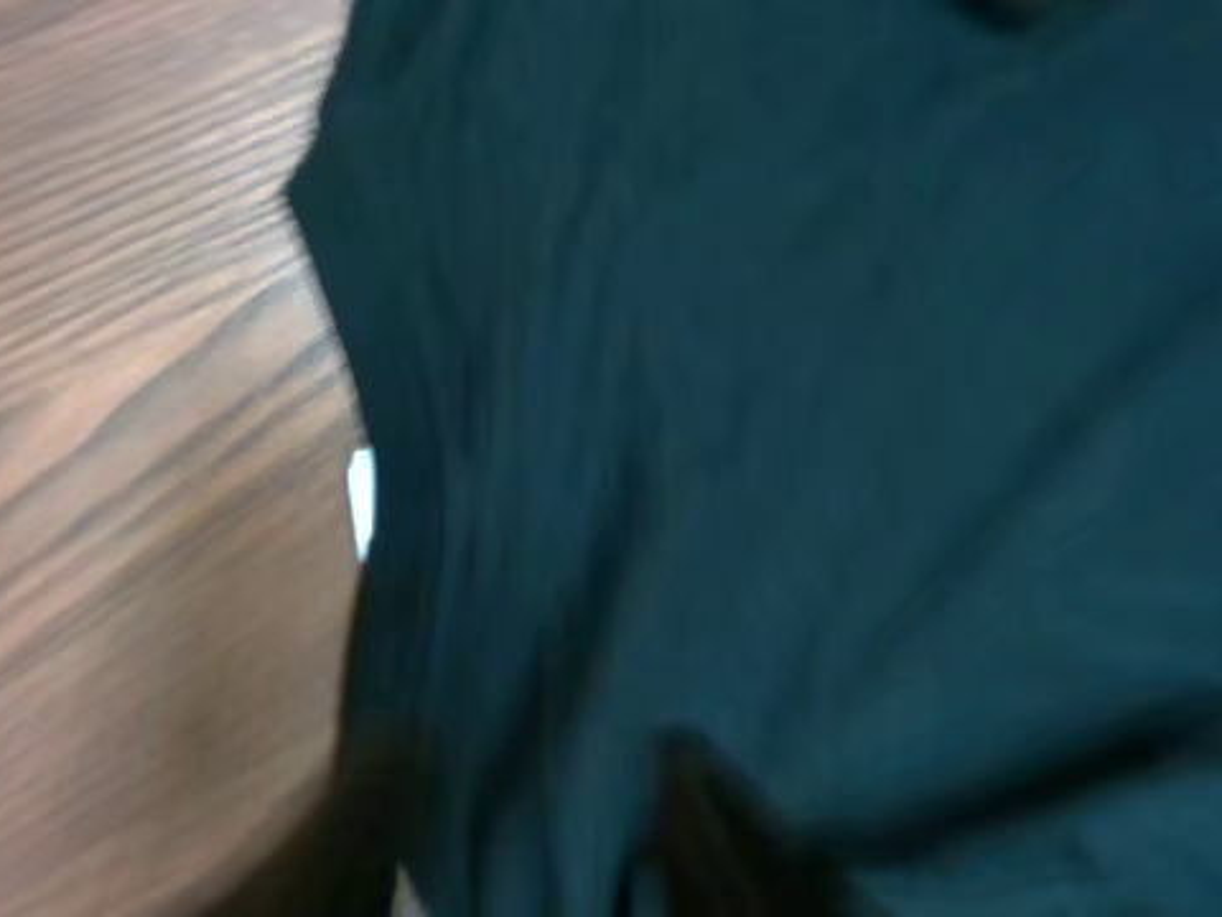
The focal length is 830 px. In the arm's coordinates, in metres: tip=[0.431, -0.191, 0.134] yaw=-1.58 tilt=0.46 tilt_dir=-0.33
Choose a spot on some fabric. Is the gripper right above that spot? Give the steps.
Fabric: at (833, 289)
Where the gripper would land: (458, 567)
Offset right in the image ≈ 0.112 m
Offset up in the image ≈ 0.083 m
Image right, in the arm's axes = (cos(yaw), sin(yaw)) = (cos(-1.58), sin(-1.58)) = (-0.009, -1.000)
Image up, in the arm's axes = (-sin(yaw), cos(yaw)) = (1.000, -0.009)
Move = offset right × image right + offset up × image up = 0.112 × (-0.009, -1.000) + 0.083 × (1.000, -0.009) = (0.082, -0.113) m
New position = tip + move = (0.431, -0.191) + (0.082, -0.113) = (0.513, -0.304) m
Distance to move = √(0.082² + (-0.113)²) = 0.140 m
Lined up (within 0.02 m)? 0.140 ≥ 0.02, so no
